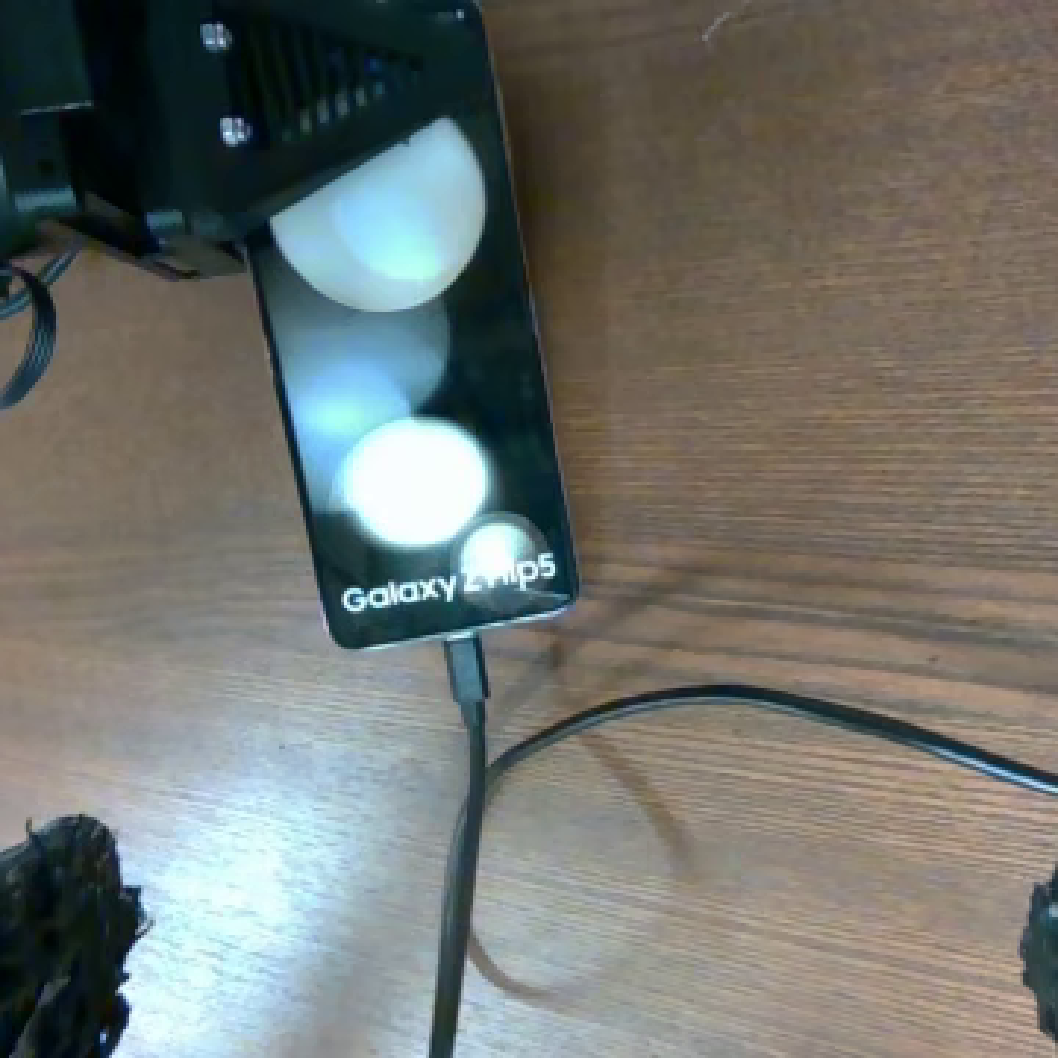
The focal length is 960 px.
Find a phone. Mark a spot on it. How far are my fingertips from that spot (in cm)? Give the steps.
Where the fingertips would meet: at (588, 876), depth ~ 9.5 cm
Phone: at (412, 380), depth ~ 24.9 cm
Forward = object depth - fingertip depth = 24.9 - 9.5 = 15.4 cm
Right of the fingertips ~ -4.6 cm
Down from the fingertips ~ -7.3 cm
Total distance = sqrt(forward**2 + right**2 + down**2) = sqrt(15.4**2 + (-4.6)**2 + (-7.3)**2) = 17.7 cm
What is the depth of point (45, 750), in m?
0.41
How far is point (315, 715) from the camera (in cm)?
32.9
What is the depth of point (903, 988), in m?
0.24
